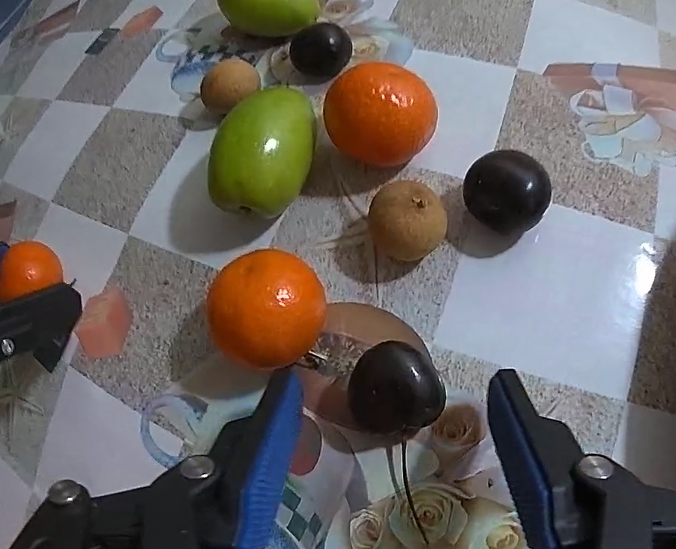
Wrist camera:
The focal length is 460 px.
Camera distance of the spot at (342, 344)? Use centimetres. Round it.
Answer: roughly 15 cm
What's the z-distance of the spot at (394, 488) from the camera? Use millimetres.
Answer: roughly 127 mm
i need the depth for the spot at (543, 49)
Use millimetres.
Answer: roughly 171 mm
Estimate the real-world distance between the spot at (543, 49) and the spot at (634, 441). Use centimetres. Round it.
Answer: roughly 16 cm
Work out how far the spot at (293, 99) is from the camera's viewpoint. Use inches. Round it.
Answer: roughly 6 in
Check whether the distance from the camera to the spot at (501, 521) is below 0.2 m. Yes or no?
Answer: yes
